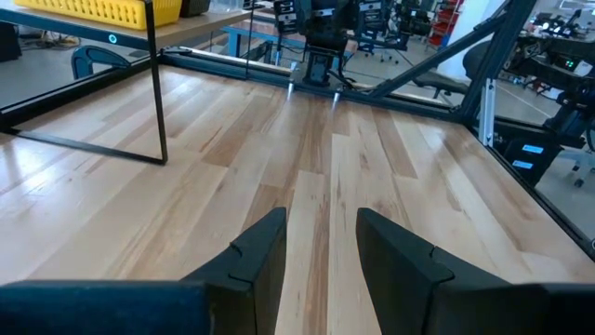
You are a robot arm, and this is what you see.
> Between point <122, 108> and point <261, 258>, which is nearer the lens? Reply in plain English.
It looks like point <261, 258> is nearer.
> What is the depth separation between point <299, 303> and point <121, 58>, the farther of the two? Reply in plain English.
Approximately 0.344 metres.
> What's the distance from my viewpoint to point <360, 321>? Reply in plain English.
I'd say 0.239 metres.
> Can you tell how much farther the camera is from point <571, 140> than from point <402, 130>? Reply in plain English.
Something like 0.101 metres.
